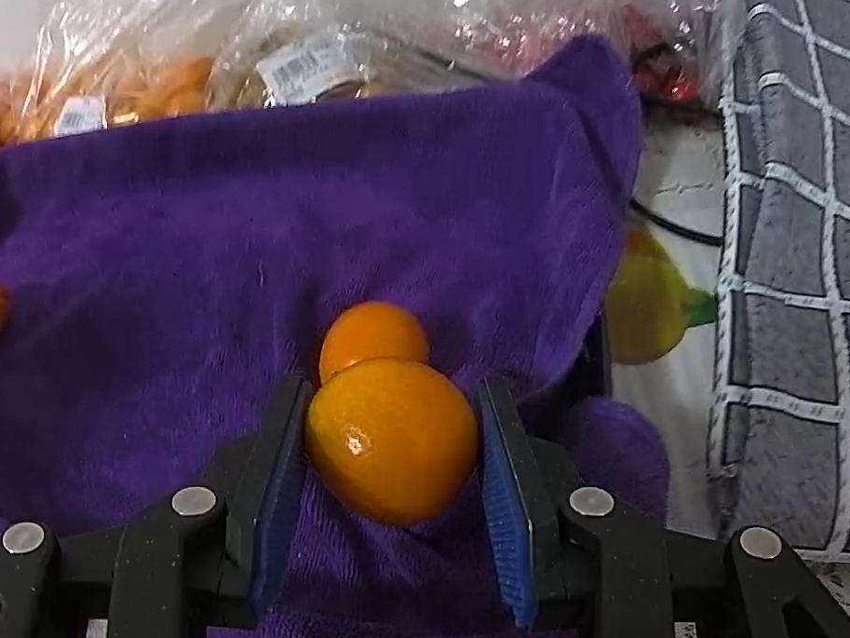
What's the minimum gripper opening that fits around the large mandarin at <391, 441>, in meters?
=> 0.033 meters
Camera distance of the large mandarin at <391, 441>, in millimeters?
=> 98 millimeters
